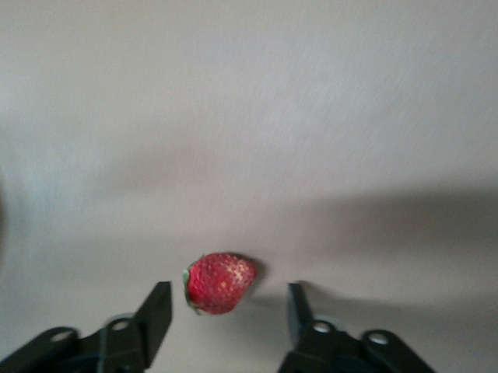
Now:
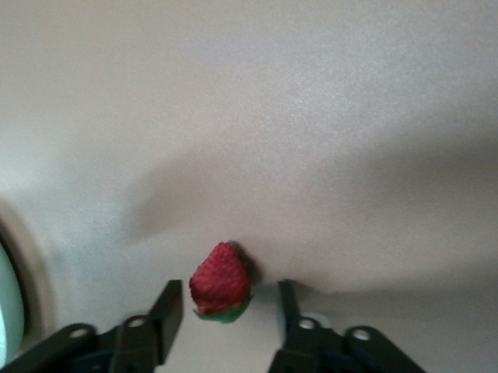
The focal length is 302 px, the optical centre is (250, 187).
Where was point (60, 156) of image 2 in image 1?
[52, 83]
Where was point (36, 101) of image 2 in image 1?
[38, 18]
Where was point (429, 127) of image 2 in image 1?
[442, 133]
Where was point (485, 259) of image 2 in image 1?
[459, 260]
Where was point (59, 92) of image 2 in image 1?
[69, 14]
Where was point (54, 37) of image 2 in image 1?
out of view
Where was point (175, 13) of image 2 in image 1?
out of view
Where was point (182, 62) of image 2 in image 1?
[218, 17]
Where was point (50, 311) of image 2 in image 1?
out of view
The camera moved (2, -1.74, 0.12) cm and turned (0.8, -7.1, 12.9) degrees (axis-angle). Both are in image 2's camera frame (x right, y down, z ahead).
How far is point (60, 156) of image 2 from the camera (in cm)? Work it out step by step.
Match in image 1: (52, 83)
Lens distortion: small
With the camera's turn undone = (52, 83) rotated by (-0.8, 7.1, -12.9) degrees = (86, 134)
Disparity in x = 86 - 60 = 26 px
Pixels from centre = 86 - 250 = -164 px
Depth = (focal length * move right - pixels from centre * move ahead) / disparity = (302 * 2 - (-164) * 0.12) / 26 = (604 - (-19.68)) / 26 = 623.68 / 26 = 24.0 cm
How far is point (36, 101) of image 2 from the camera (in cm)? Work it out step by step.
Match in image 1: (38, 18)
Lens distortion: small
With the camera's turn undone = (38, 18) rotated by (-0.8, 7.1, -12.9) degrees = (62, 80)
Disparity in x = 62 - 36 = 26 px
Pixels from centre = 62 - 250 = -188 px
Depth = (focal length * move right - pixels from centre * move ahead) / disparity = (302 * 2 - (-188) * 0.12) / 26 = (604 - (-22.56)) / 26 = 626.56 / 26 = 24.1 cm
